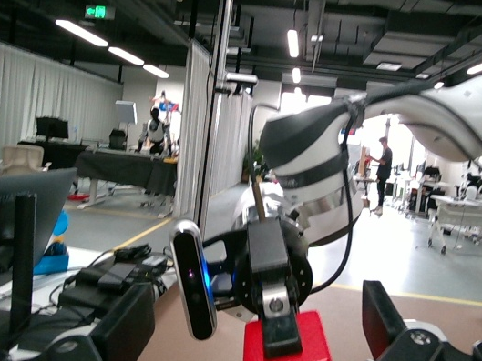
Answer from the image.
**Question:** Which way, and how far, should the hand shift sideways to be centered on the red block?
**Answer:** 3.2 cm right

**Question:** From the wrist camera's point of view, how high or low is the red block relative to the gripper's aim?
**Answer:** 5.9 cm down

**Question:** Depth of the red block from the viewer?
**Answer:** 21.4 cm

